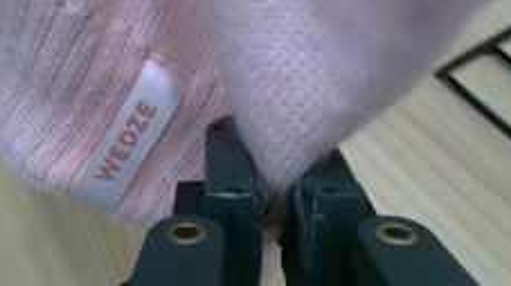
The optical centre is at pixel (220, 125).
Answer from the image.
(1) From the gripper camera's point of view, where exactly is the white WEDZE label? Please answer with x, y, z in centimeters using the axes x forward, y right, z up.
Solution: [11.3, -1.6, 0.5]
